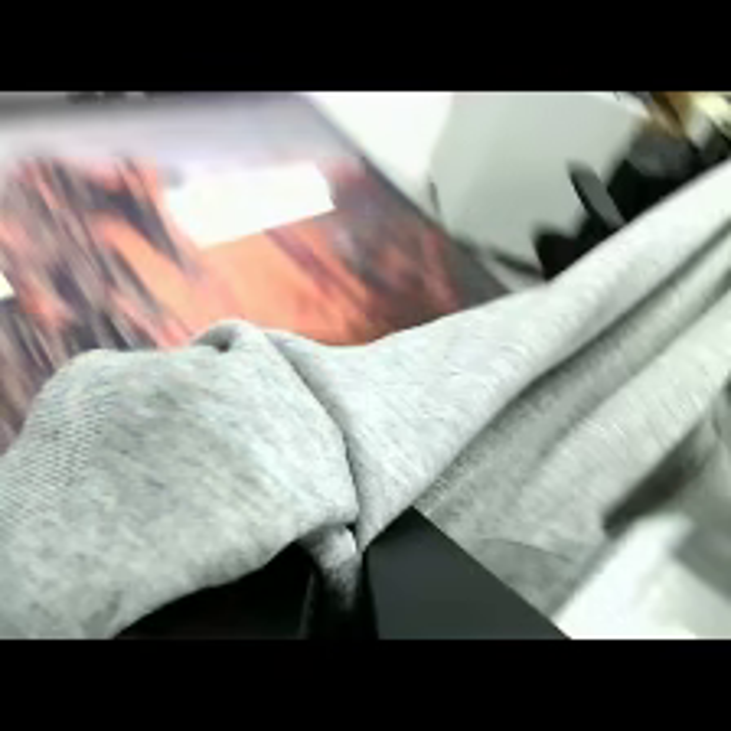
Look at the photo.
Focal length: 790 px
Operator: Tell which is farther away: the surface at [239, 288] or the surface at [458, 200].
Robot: surface at [458, 200]
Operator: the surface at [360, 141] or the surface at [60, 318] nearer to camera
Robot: surface at [60, 318]
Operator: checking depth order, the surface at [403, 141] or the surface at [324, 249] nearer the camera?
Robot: surface at [324, 249]
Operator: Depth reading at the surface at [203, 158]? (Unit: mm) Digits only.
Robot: 1035
